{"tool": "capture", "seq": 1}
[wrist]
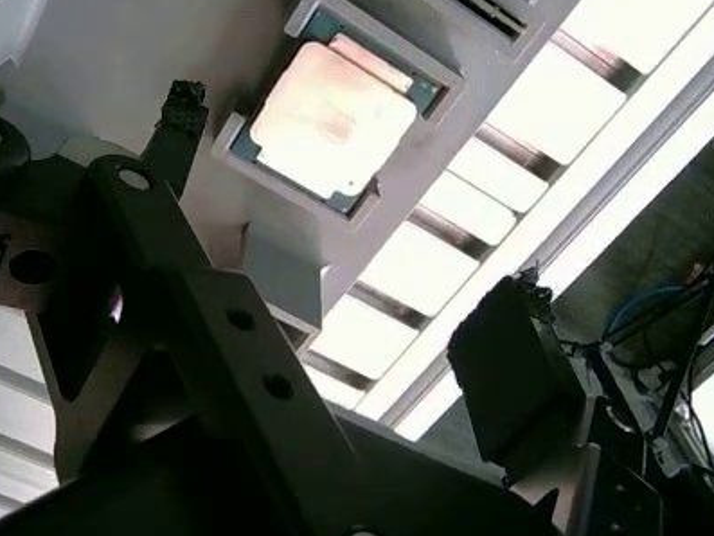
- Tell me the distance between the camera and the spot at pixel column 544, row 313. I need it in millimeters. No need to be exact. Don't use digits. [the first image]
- one hundred forty-five millimetres
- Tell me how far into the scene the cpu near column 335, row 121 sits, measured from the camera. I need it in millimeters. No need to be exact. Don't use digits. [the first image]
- two hundred twenty-five millimetres
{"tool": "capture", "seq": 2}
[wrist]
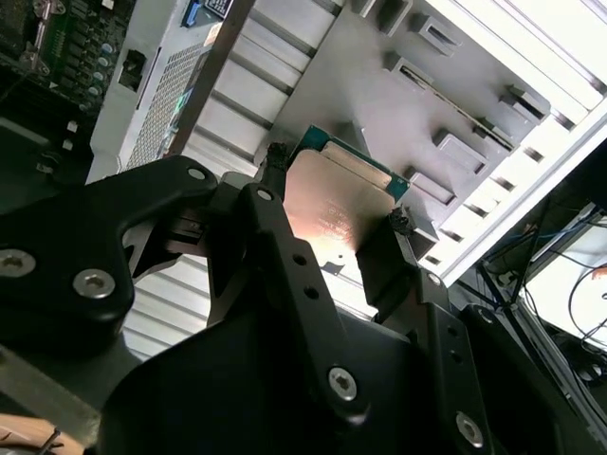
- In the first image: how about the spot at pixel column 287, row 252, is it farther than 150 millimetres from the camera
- yes
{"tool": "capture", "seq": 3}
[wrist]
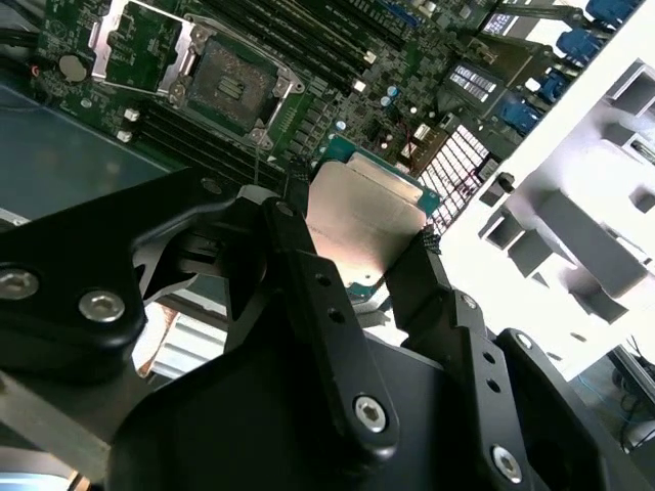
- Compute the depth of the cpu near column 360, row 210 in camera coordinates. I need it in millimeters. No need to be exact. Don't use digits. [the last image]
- one hundred forty-three millimetres
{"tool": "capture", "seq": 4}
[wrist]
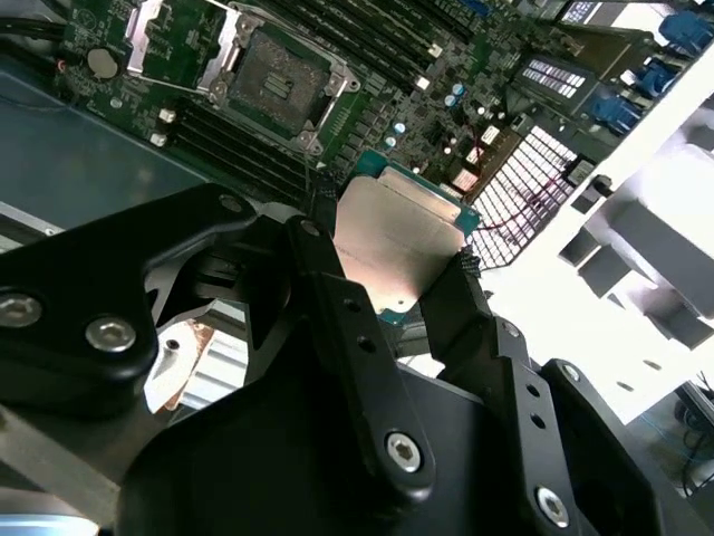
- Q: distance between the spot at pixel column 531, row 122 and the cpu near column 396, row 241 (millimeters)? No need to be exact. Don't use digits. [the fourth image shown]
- two hundred fourteen millimetres
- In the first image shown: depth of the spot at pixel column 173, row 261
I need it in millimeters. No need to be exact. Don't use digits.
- ninety-two millimetres
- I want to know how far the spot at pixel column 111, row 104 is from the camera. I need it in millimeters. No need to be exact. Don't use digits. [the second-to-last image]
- three hundred thirty-six millimetres
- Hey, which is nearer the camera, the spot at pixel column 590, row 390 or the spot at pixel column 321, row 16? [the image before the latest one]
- the spot at pixel column 321, row 16
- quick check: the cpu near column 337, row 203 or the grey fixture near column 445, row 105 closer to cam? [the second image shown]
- the cpu
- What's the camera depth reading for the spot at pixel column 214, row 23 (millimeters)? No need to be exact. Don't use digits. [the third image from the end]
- two hundred eighty-two millimetres
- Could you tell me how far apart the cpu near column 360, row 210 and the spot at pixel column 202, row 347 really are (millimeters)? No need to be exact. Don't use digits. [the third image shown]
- four hundred thirty-six millimetres
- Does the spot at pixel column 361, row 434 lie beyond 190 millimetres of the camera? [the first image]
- no
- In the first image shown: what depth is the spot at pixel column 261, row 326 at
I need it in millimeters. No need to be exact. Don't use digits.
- eighty-five millimetres
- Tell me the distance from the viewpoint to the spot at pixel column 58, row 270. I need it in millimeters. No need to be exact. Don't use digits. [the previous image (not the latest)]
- sixty-four millimetres
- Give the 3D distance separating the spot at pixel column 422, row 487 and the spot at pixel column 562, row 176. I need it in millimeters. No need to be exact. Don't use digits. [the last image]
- two hundred seven millimetres
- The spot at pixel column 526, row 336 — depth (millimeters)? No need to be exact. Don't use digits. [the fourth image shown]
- four hundred seventy-two millimetres
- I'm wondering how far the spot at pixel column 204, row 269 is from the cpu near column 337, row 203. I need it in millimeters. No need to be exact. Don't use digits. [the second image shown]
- three hundred sixty-two millimetres
